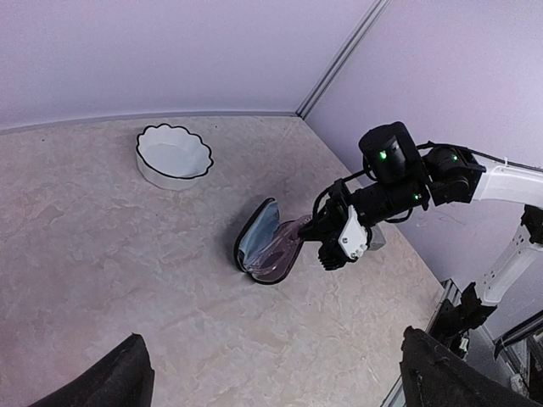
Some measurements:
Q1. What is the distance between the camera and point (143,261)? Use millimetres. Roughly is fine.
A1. 383

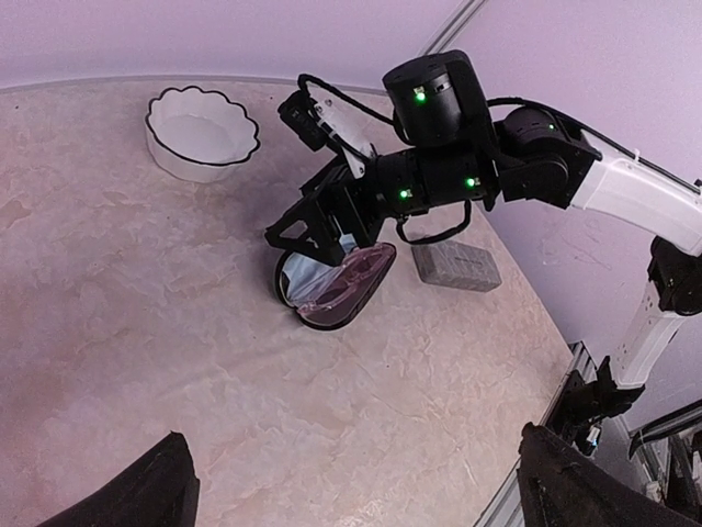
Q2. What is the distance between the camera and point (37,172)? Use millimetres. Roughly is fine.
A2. 297

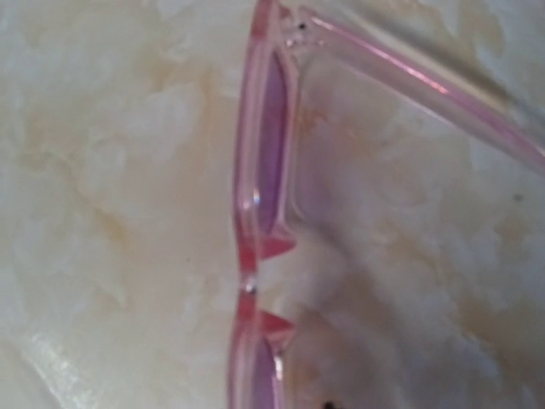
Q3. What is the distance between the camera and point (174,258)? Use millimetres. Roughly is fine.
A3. 139

